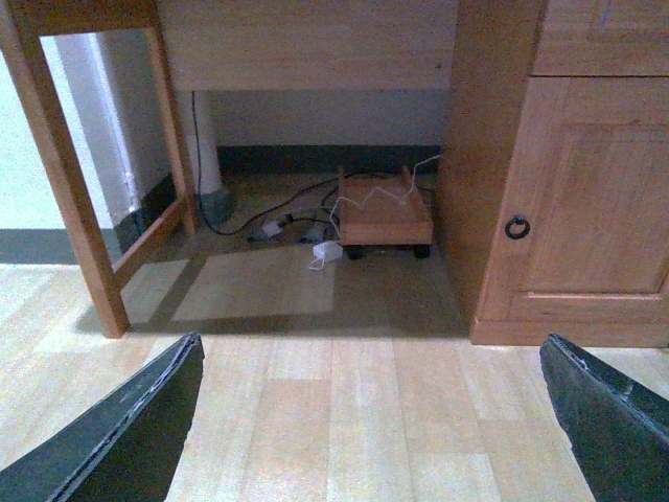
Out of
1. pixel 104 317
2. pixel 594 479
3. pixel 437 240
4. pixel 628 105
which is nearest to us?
pixel 594 479

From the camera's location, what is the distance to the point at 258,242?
123.5cm

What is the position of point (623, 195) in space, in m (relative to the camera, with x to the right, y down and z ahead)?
(0.488, -0.103, 0.697)

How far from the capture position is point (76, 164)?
730 mm

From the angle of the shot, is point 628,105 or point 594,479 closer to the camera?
point 594,479

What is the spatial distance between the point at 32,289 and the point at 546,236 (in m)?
1.165

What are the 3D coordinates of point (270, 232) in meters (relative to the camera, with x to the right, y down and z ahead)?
(-0.197, -0.071, 1.270)

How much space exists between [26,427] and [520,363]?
35.37 inches

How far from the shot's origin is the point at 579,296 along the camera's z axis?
0.799 metres

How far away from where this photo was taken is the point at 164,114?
43.20 inches

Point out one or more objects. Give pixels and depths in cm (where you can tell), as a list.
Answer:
- ring handle (516, 228)
- cabinet door (596, 189): 69.3 cm

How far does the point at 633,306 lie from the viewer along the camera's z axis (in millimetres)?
809

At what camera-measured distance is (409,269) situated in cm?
110.7

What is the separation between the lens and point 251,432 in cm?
69.8

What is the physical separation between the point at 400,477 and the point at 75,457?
2.155 ft

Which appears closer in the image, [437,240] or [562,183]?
[562,183]

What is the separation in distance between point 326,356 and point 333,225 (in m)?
0.548

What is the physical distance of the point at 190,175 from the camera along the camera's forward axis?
1229 millimetres
